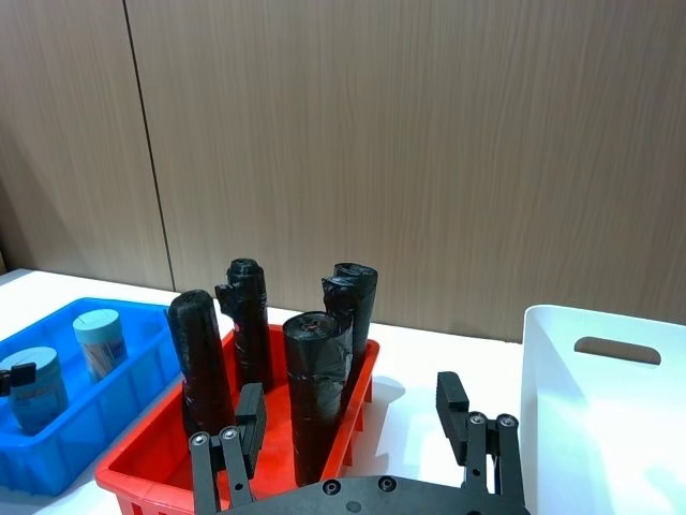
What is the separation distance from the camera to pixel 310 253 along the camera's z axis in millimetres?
655

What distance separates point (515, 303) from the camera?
0.59 meters

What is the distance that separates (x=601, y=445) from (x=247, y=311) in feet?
1.30

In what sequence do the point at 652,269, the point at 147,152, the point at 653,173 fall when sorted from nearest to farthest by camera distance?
1. the point at 653,173
2. the point at 652,269
3. the point at 147,152

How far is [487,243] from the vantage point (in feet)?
1.86

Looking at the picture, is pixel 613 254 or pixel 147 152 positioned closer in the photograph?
pixel 613 254

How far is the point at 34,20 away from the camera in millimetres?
647

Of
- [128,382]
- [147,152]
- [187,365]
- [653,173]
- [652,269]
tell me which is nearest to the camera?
[187,365]

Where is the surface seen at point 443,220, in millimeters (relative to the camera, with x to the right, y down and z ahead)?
(139, -51, 575)

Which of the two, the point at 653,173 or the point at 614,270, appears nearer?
the point at 653,173

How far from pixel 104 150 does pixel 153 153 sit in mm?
99

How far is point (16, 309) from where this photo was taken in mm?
715

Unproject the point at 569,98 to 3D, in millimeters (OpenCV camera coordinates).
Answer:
(262, -183, 479)

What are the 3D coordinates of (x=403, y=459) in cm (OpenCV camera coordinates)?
(6.2, 20.0, 41.7)

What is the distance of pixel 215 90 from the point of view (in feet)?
1.99

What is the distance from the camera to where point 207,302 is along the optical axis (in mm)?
373

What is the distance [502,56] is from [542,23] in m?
0.05

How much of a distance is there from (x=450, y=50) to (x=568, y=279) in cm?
32.7

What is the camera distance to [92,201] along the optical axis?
0.75m

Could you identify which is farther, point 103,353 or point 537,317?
point 103,353

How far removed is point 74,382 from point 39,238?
0.44 meters

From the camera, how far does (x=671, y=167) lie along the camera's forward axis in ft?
1.55

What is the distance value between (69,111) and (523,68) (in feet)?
2.27
